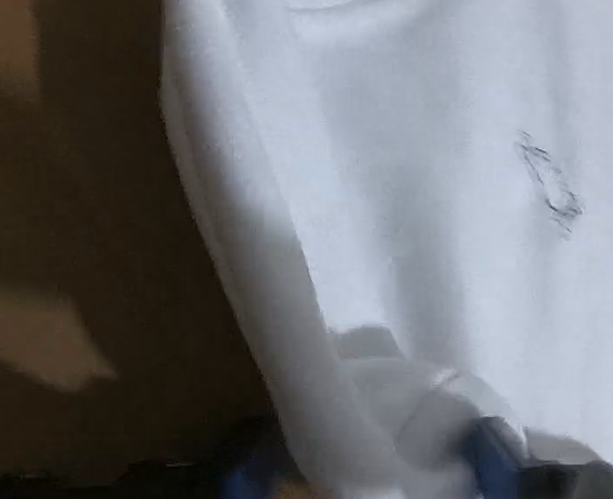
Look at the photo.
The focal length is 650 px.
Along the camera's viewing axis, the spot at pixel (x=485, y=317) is 18.5 cm out.
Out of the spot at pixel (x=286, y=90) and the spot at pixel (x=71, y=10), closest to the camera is the spot at pixel (x=71, y=10).
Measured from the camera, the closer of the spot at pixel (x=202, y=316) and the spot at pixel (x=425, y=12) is the spot at pixel (x=202, y=316).
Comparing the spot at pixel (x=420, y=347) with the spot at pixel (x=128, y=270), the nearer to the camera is the spot at pixel (x=128, y=270).
